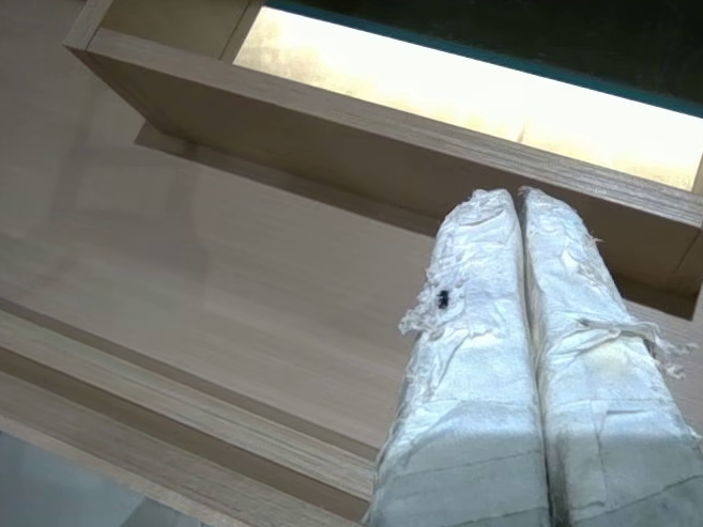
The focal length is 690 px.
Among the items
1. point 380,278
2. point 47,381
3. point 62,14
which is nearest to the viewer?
point 47,381

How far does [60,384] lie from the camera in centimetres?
37.2

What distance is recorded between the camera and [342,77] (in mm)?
571

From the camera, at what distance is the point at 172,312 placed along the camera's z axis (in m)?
0.514

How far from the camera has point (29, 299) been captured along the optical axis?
1.793 ft

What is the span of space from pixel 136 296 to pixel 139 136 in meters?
0.128

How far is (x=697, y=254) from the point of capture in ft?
1.174

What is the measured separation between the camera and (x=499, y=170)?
1.189 feet

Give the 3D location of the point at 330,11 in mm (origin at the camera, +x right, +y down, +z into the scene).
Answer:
(-17, -216, 598)

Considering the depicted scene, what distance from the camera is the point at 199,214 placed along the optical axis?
1.742 ft

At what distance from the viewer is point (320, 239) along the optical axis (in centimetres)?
50.2

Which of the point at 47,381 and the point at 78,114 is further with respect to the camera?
the point at 78,114

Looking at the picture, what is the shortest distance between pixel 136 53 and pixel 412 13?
24.2 cm

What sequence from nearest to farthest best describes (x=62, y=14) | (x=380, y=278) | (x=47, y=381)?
1. (x=47, y=381)
2. (x=380, y=278)
3. (x=62, y=14)

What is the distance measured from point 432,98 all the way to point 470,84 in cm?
3.2

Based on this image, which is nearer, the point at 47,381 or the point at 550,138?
the point at 47,381

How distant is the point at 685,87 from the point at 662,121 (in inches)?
1.45

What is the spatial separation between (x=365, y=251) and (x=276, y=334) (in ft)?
0.272

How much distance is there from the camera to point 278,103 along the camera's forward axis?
0.408 metres

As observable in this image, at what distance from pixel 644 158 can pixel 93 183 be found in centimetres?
41.6

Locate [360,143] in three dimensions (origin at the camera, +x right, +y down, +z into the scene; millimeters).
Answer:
(6, -70, 408)

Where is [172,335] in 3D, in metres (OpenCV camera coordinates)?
(-0.123, 0.050, 0.510)
